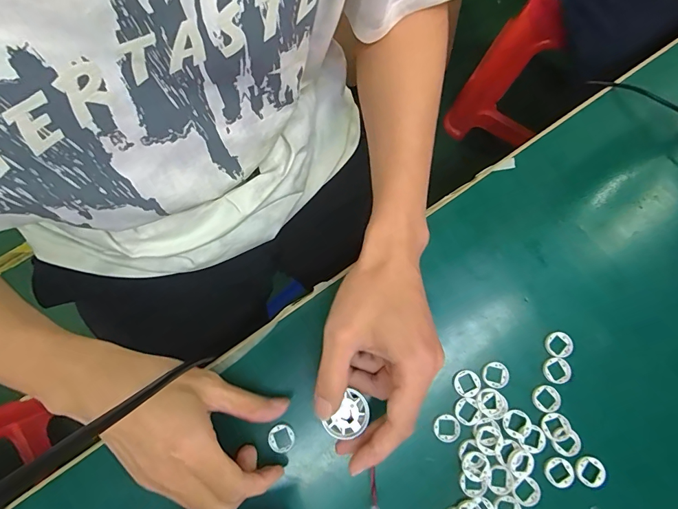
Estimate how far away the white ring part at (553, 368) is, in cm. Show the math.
Edges: (542, 370), (571, 370)
True size ≈ 2.5 cm
Size in the image = 571 - 542 = 29 px
Focal length ≈ 390 px
Distance from the camera = focal length × true size / size in the image = 390 × 2.5 / 29 = 33.6 cm
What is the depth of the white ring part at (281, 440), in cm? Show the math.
Edges: (281, 423), (281, 454)
True size ≈ 2.6 cm
Size in the image = 454 - 423 = 31 px
Distance from the camera = focal length × true size / size in the image = 390 × 2.6 / 31 = 32.7 cm
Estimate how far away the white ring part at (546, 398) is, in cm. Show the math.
Edges: (531, 398), (561, 398)
True size ≈ 2.5 cm
Size in the image = 561 - 531 = 30 px
Distance from the camera = focal length × true size / size in the image = 390 × 2.5 / 30 = 32.5 cm
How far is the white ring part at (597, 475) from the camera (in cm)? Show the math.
Edges: (590, 456), (590, 488)
True size ≈ 2.6 cm
Size in the image = 488 - 456 = 32 px
Distance from the camera = focal length × true size / size in the image = 390 × 2.6 / 32 = 31.7 cm
